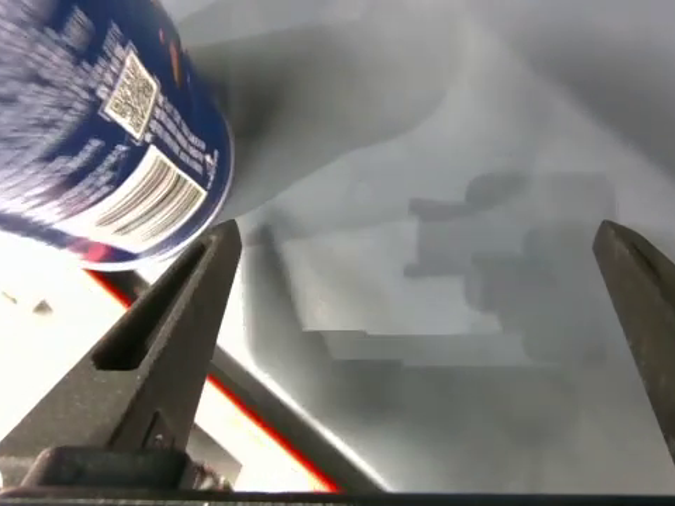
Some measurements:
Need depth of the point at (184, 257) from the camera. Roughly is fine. 11 centimeters
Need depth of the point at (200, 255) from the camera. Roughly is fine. 11 centimeters
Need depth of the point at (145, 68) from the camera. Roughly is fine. 10 centimeters
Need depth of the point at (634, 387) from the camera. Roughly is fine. 14 centimeters
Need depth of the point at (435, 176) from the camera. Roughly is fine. 15 centimeters
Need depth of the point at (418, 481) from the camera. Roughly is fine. 13 centimeters
